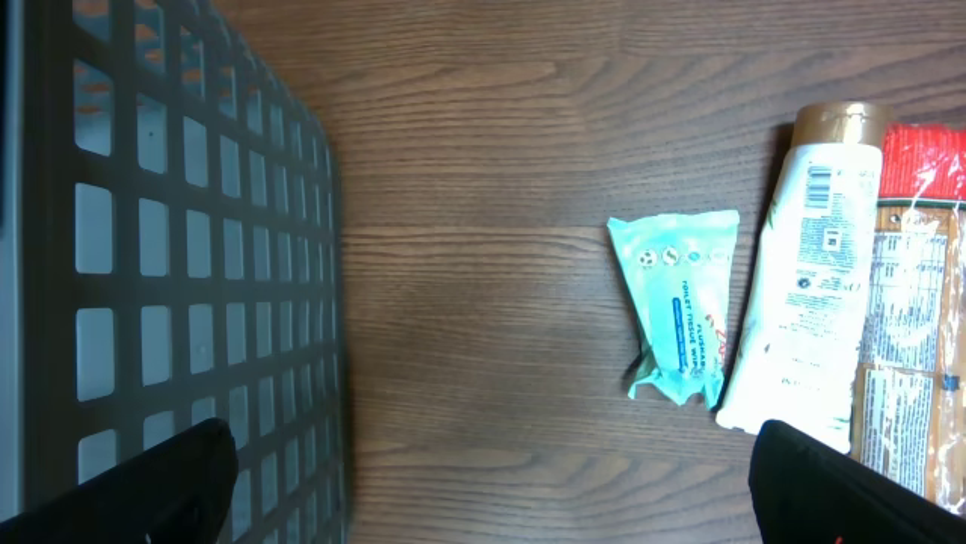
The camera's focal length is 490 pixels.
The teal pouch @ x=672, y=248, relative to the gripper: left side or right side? Right
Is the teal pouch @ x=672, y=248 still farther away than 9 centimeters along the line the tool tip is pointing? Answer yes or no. Yes
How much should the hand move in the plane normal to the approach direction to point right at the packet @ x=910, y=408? Right by 25.2 centimeters; down by 12.5 centimeters
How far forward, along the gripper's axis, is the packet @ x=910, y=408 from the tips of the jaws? About 15.2 centimeters
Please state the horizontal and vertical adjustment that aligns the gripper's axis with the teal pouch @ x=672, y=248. Right by 12.1 centimeters; down by 5.2 centimeters
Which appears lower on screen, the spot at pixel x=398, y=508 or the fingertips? The spot at pixel x=398, y=508
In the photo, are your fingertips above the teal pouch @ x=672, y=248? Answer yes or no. No
